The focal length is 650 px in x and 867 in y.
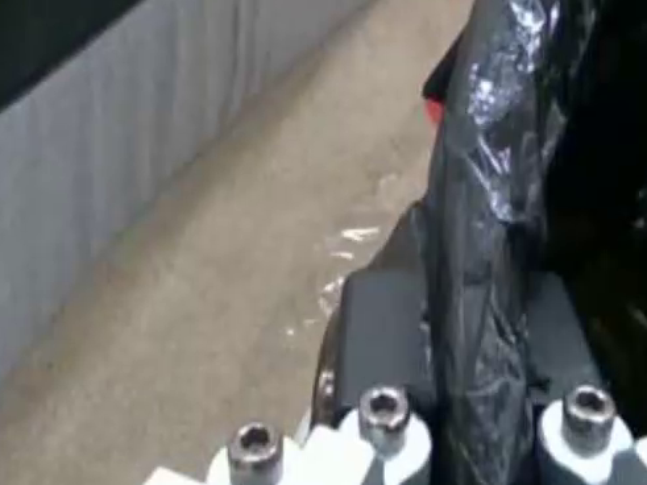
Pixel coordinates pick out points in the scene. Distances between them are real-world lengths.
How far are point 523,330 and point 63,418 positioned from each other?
502 millimetres

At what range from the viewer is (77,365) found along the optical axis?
55.5cm

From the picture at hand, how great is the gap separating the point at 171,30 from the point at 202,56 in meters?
0.061

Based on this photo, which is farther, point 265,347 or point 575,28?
point 265,347

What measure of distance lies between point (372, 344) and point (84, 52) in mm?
425

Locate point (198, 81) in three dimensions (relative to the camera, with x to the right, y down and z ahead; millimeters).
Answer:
(-118, -116, 635)

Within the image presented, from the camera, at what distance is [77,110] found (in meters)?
0.490

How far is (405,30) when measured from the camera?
92.0 cm

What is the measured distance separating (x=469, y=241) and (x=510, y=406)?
0.80 inches

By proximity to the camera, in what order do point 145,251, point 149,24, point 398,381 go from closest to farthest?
1. point 398,381
2. point 149,24
3. point 145,251

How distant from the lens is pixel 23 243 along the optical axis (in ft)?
1.596

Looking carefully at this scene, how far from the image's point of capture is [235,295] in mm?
620

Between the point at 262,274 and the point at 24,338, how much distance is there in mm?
209

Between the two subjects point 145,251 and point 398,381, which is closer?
point 398,381

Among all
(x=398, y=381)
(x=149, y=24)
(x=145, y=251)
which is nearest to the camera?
(x=398, y=381)

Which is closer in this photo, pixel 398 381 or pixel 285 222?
pixel 398 381

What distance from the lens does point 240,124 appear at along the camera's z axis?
29.69 inches

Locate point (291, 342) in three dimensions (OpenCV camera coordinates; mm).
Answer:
(-27, 69, 598)

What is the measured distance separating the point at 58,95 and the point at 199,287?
0.657 feet

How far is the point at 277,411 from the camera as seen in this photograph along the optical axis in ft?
1.834

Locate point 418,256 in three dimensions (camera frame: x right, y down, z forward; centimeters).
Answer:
(1.7, 0.2, 11.5)

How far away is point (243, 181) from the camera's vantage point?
705mm

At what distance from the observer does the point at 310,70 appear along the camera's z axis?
83.1cm
